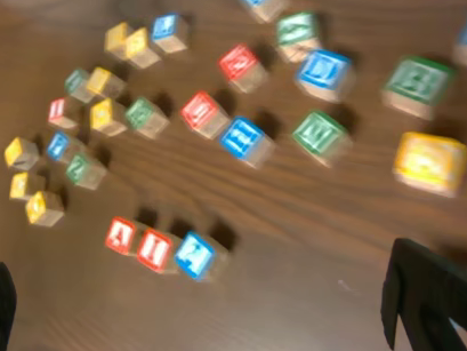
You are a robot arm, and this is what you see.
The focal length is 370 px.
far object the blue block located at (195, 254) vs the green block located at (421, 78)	the blue block
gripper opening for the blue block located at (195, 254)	33 mm
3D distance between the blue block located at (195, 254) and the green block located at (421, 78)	217 mm
